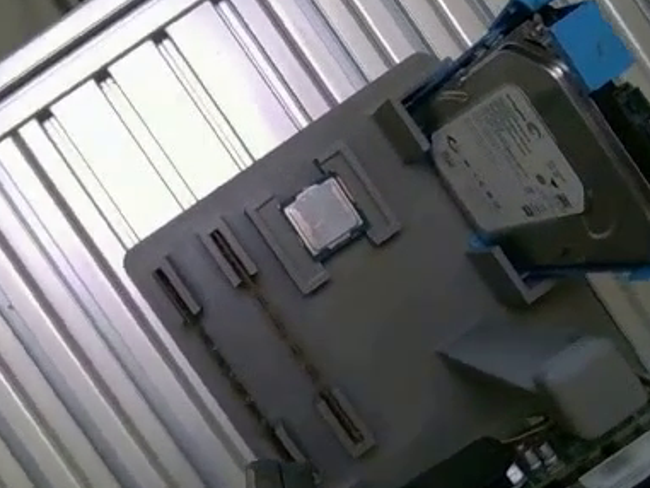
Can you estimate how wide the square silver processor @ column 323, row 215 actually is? about 33 mm
